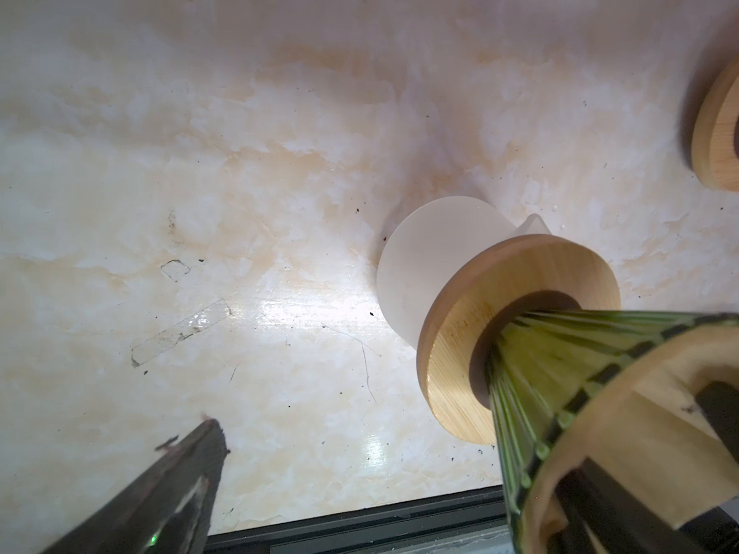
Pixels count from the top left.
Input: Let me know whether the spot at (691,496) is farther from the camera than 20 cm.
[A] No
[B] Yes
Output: [A] No
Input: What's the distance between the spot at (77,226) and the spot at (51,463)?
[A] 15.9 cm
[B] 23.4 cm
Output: [A] 15.9 cm
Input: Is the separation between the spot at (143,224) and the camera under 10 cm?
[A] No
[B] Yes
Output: [A] No
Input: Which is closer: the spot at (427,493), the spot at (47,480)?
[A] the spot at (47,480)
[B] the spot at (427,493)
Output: [A] the spot at (47,480)
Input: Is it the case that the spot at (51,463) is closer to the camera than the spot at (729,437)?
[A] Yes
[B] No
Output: [B] No
